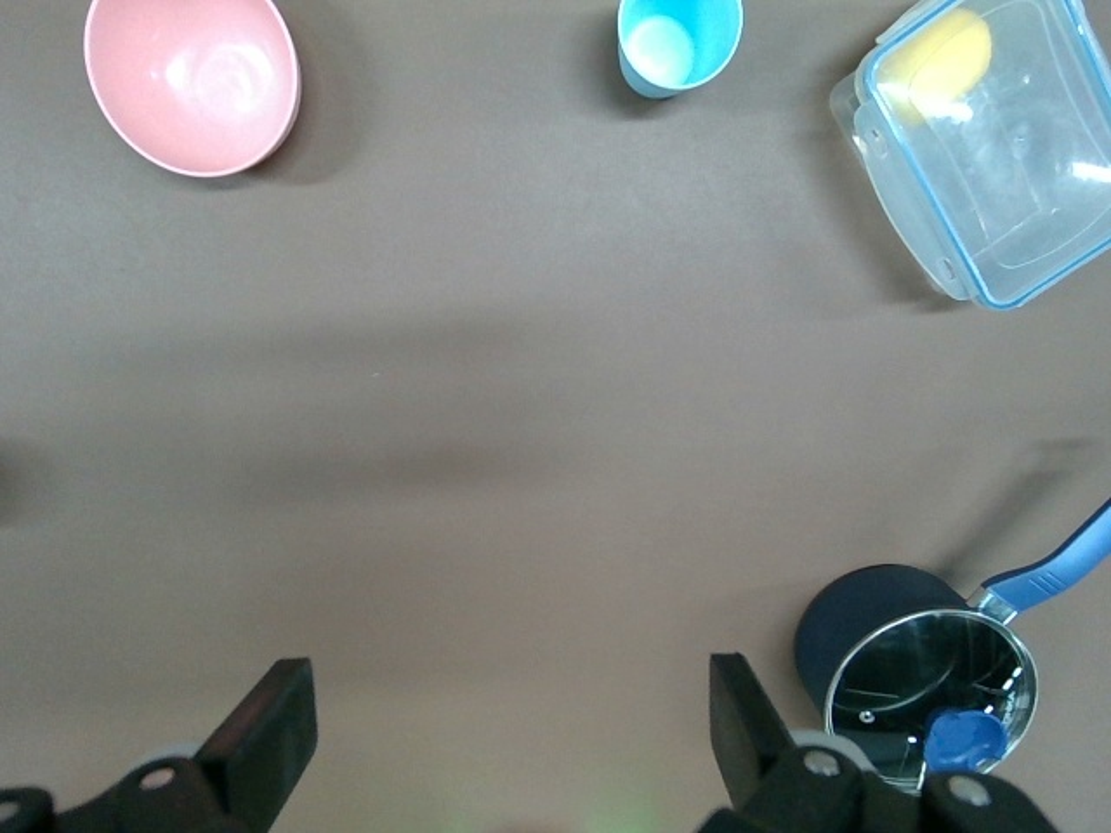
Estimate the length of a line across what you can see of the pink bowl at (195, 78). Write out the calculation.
Actual span ~ 13.2 cm
Edge pixels: (92, 88), (299, 88)
Span in the image = 299 - 92 = 207 px
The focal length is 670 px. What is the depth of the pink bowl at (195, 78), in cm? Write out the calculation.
Distance = focal length * actual span / span in the image = 670 * 13.2 / 207 = 42.7 cm
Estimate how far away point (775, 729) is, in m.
0.12
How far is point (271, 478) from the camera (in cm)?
55.7
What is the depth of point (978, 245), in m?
0.47
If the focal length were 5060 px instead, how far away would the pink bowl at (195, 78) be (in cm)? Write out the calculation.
Distance = focal length * actual span / span in the image = 5060 * 13.2 / 207 = 322.7 cm
